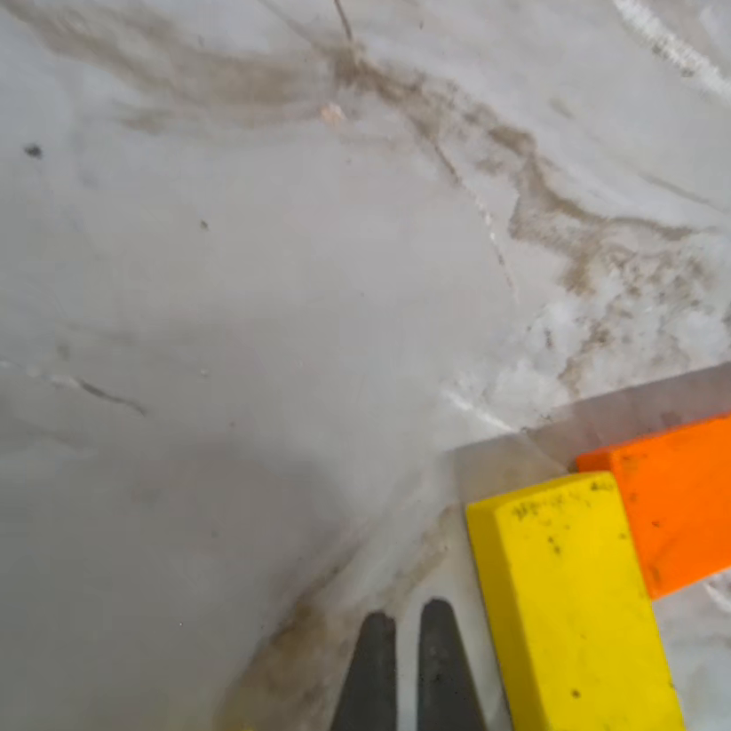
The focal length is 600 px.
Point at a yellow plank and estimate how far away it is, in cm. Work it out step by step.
Location: (594, 706)
Opposite edges: (503, 681), (659, 638)
Size in the image = √((659 − 503)² + (681 − 638)²) = 162 px
Real size ≈ 3.1 cm
Depth = focal length × real size ÷ size in the image = 600 × 3.1 ÷ 162 = 11.5 cm
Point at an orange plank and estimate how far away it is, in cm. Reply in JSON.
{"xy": [730, 484], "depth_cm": 13.0}
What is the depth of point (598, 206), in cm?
15.9
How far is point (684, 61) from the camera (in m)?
0.187
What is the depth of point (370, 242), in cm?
13.4
